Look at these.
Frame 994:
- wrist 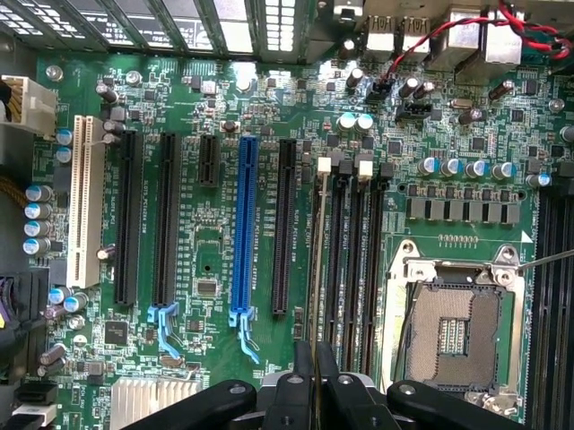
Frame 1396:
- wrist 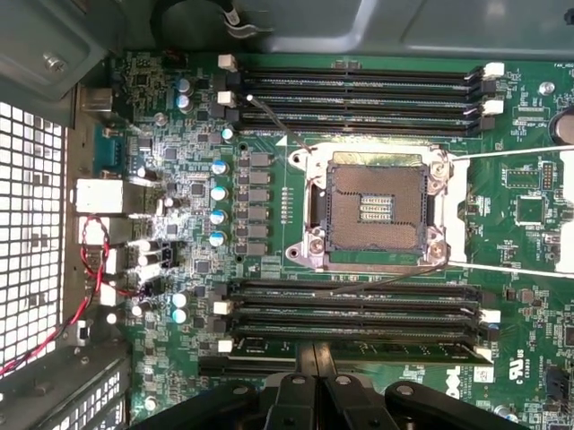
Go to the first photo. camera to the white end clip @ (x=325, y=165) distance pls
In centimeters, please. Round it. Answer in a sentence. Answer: The depth is 17 centimetres.
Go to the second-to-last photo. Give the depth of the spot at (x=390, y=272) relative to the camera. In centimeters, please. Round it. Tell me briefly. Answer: Approximately 19 centimetres.
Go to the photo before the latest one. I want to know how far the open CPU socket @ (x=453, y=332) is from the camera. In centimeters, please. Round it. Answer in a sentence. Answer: I'd say 19 centimetres.
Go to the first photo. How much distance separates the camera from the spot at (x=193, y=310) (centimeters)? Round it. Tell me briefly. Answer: 19 centimetres.
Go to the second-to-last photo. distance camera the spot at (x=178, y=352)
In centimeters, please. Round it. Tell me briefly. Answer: Estimated at 19 centimetres.
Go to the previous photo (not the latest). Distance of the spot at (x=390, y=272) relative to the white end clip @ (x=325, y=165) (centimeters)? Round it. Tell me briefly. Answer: Estimated: 7 centimetres.
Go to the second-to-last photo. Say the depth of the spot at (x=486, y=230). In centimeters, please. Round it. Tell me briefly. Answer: 19 centimetres, roughly.
